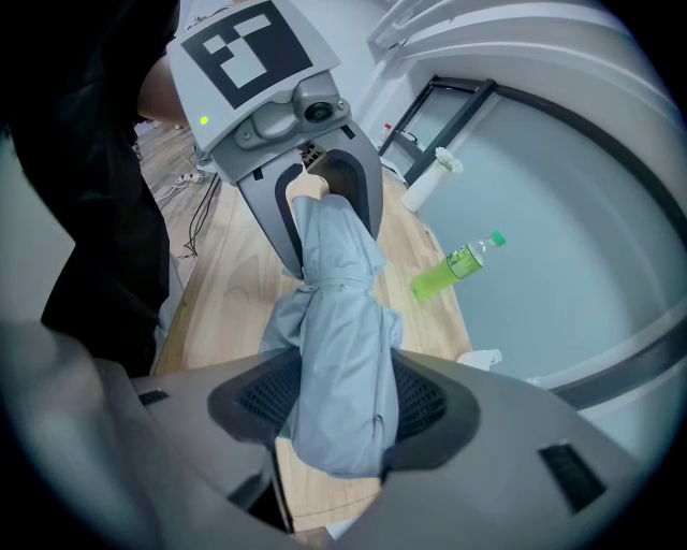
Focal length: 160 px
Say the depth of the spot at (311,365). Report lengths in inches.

~3.7 in

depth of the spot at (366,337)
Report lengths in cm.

~10.1 cm

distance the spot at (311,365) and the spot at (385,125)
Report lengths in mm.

~954 mm

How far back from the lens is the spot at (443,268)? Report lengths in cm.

~32.0 cm

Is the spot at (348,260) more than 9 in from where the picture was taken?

no

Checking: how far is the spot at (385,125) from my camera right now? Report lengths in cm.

~62.1 cm

